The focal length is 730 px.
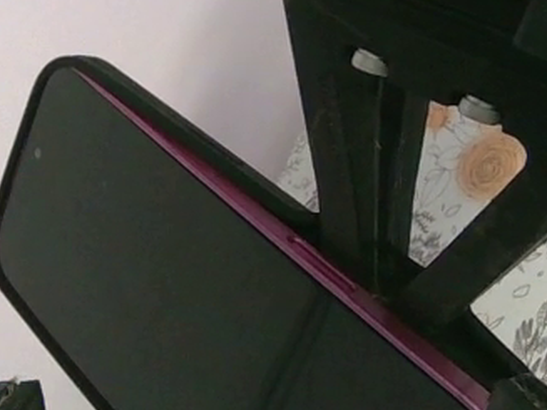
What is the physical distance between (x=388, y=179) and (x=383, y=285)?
0.071 ft

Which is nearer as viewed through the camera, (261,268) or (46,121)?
(261,268)

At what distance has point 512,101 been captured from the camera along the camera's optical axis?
0.359 feet

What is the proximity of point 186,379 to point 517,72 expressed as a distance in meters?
0.107

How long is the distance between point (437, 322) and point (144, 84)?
1.082ft

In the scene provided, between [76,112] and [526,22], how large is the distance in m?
0.126

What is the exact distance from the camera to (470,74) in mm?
112

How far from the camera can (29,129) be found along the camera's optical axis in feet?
0.646

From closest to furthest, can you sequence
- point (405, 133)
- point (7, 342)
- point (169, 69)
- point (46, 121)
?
point (405, 133)
point (46, 121)
point (7, 342)
point (169, 69)

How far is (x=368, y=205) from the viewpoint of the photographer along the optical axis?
0.470 feet

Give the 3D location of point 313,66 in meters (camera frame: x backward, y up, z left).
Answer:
(-0.131, 0.025, -0.007)

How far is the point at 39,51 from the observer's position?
15.39 inches

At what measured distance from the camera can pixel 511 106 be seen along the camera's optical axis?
0.110 m

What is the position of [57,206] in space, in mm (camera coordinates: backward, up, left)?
(-194, 0, 58)

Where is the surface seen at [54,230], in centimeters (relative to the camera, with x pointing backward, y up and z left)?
(-19.5, -0.7, 6.0)

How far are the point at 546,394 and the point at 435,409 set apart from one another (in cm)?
5.5

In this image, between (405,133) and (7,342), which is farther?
(7,342)

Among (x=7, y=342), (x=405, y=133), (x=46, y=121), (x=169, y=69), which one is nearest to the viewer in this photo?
(x=405, y=133)

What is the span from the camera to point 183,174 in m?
0.166

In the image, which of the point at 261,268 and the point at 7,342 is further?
the point at 7,342

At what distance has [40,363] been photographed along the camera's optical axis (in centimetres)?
42.7

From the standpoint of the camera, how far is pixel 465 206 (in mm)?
389

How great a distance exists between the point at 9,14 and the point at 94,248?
24.0 cm
